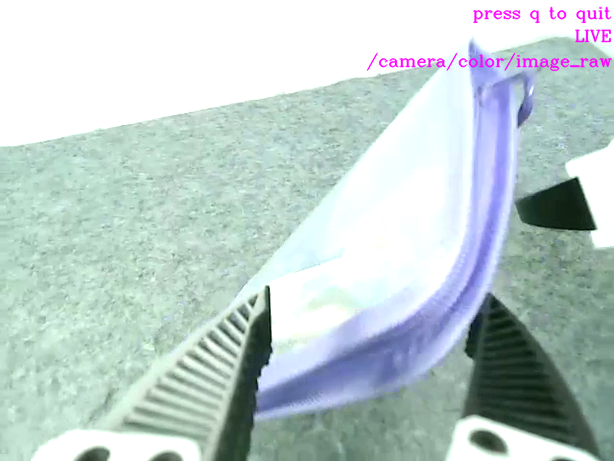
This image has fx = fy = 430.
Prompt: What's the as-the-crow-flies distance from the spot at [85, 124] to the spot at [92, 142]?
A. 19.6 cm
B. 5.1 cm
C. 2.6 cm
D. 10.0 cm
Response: C. 2.6 cm

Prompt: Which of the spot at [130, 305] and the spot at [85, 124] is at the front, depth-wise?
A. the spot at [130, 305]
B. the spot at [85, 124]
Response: A. the spot at [130, 305]

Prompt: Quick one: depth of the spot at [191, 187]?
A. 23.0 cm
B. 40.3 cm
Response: B. 40.3 cm

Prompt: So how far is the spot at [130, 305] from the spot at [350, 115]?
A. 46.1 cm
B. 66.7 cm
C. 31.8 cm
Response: C. 31.8 cm

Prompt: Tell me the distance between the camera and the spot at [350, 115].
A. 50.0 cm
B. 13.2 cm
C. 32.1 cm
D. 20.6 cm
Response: A. 50.0 cm

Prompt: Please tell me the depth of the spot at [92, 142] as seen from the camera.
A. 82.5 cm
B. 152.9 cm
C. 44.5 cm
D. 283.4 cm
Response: C. 44.5 cm

